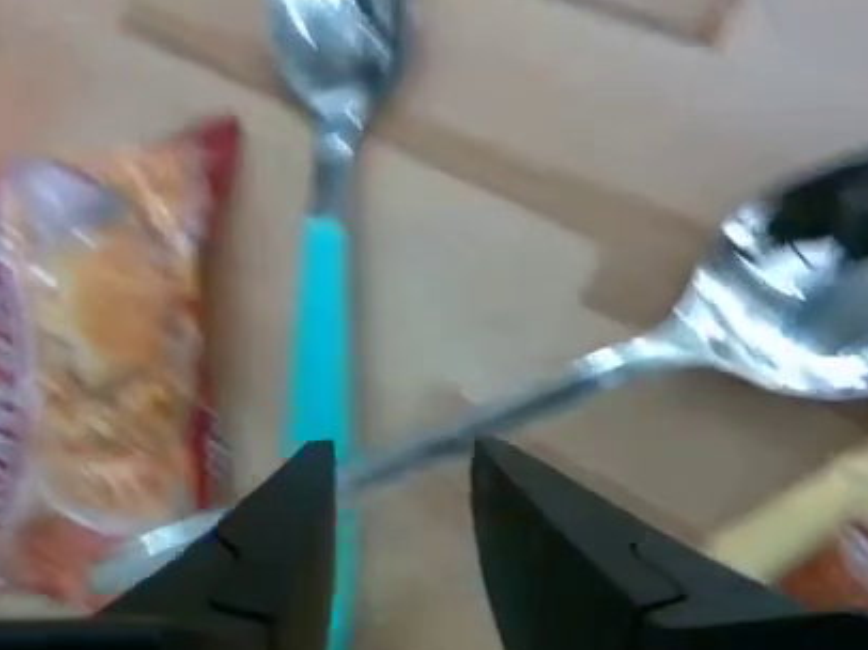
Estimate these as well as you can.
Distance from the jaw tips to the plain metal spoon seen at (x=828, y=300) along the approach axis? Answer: about 21 mm
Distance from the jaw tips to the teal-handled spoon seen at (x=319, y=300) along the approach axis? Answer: about 62 mm
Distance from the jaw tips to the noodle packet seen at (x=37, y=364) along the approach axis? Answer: about 55 mm
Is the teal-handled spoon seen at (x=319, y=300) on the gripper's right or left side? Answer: left
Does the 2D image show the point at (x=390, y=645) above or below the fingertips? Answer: below
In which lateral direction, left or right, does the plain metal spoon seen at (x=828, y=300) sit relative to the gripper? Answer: right
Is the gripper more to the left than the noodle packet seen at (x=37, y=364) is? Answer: no
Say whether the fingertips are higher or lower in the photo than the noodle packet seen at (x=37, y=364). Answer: lower
